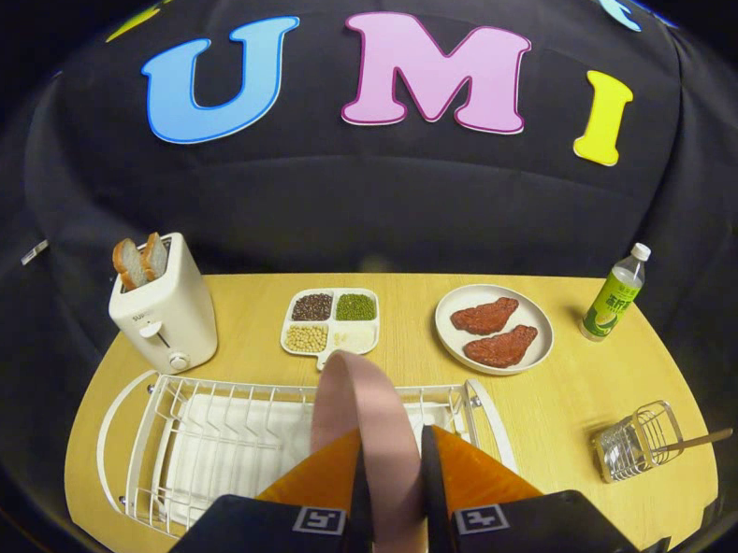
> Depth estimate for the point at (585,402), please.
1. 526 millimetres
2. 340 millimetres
2
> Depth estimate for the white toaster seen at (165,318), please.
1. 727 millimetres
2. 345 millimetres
2
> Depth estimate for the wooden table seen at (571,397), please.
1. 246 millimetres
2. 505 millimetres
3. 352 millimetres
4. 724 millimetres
3
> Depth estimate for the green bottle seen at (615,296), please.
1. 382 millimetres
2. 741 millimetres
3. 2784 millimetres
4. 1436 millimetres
1
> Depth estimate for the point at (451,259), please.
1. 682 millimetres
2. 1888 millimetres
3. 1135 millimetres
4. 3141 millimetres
1
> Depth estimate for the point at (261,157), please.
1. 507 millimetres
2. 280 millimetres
1
